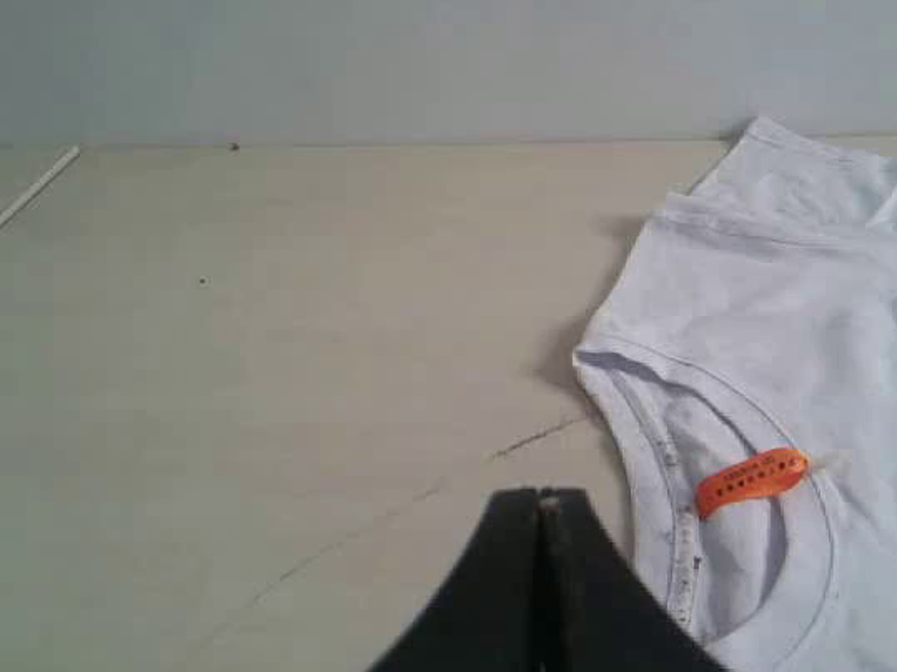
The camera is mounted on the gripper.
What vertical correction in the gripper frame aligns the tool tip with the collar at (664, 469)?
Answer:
Down by 11.4 cm.
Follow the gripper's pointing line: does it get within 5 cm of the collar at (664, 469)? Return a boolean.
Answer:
false
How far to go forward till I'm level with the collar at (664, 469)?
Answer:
22.1 cm.
